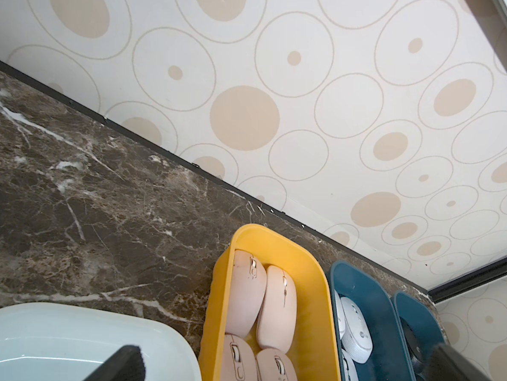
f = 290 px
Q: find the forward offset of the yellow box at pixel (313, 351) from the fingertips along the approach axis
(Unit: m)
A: Around 0.184 m forward.
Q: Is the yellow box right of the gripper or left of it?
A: Should be right.
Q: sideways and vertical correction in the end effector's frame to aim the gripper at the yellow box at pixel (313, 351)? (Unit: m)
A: Move the gripper 0.039 m right and 0.243 m down.
